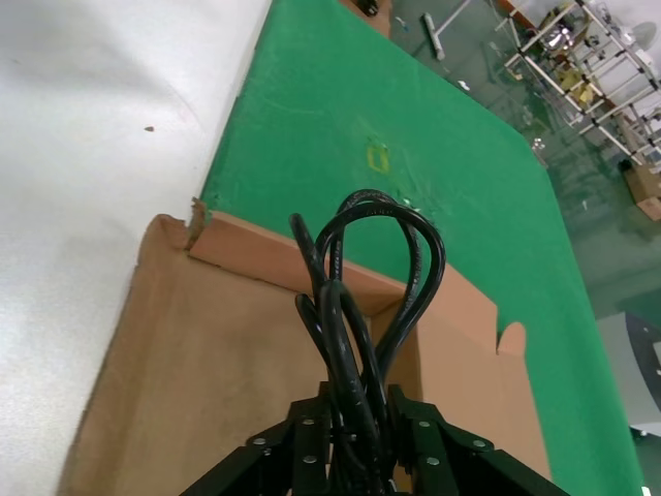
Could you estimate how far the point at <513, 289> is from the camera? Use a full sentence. The range from the camera to the point at <513, 289> is 0.53 metres.
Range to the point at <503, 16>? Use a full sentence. From the lens, the point at <503, 16> is about 4.66 metres away.
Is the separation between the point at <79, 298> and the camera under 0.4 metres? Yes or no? Yes
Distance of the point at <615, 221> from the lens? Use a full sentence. From where the picture was taken, the point at <615, 221> is about 3.53 metres away.
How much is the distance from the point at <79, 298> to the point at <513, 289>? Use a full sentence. distance from the point at <79, 298> to the point at <513, 289> is roughly 0.48 metres
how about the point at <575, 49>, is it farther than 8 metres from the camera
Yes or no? No
